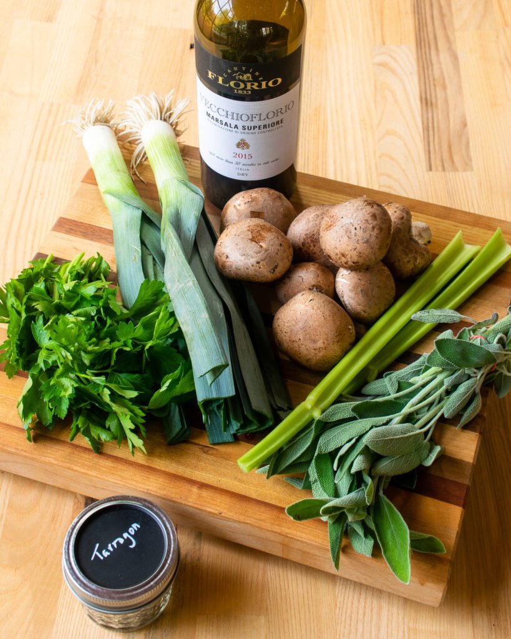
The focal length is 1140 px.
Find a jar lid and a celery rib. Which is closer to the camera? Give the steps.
Jar lid: at (121, 553), depth ≈ 71.2 cm
Celery rib: at (364, 350), depth ≈ 79.6 cm
Depths: 71.2 < 79.6
Closer to the camera: jar lid
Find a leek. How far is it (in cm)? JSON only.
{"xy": [198, 247], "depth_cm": 81.8}
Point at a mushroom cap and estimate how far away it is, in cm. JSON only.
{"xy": [313, 330], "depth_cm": 77.5}
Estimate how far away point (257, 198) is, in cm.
83.6
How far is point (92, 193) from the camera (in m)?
0.909
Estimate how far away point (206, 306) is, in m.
0.762
